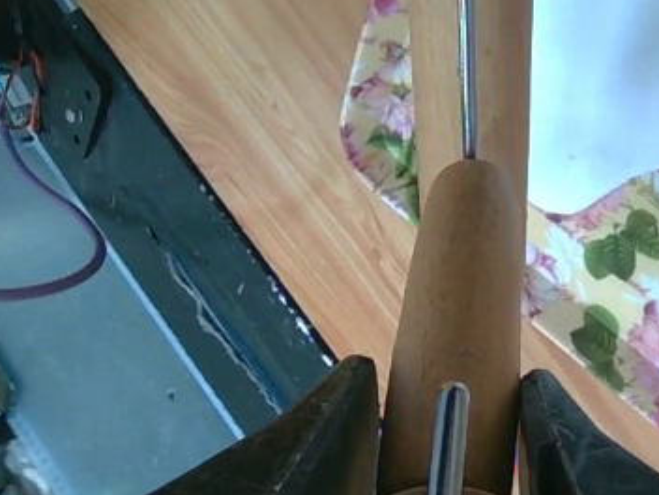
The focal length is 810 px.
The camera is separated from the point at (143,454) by 0.650 m.
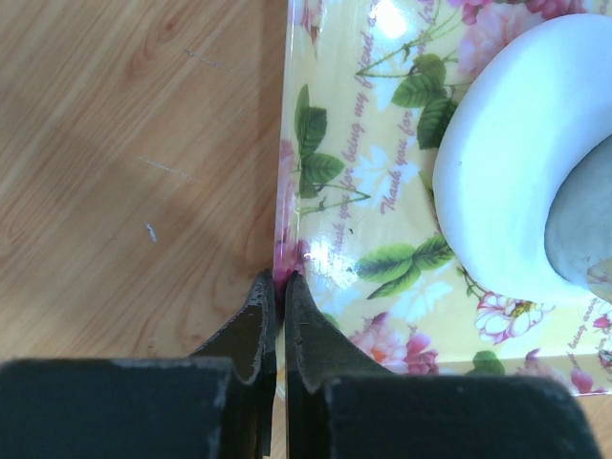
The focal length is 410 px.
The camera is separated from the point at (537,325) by 0.183 m.
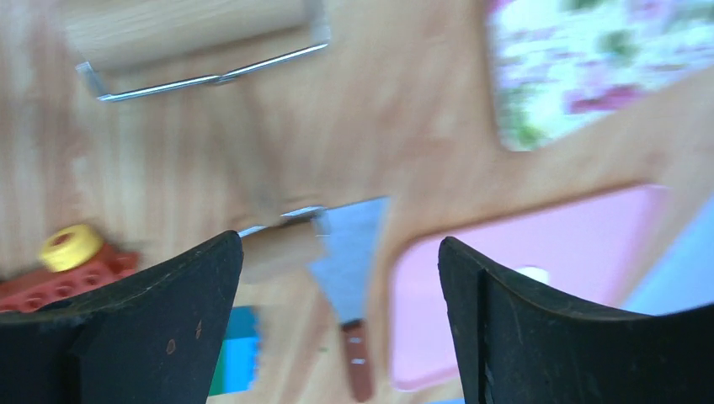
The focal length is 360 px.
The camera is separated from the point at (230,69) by 0.200 m.
